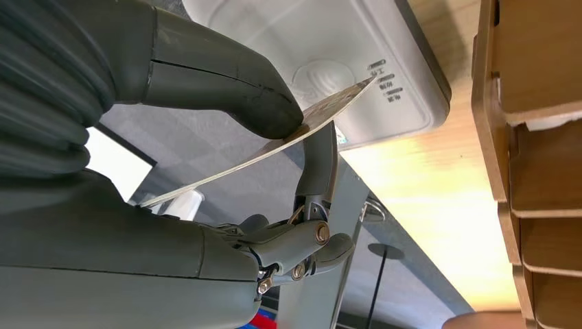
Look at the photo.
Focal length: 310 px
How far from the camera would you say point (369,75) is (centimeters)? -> 12.6 cm.
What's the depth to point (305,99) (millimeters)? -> 151 mm.
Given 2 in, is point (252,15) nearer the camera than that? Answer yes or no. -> No.
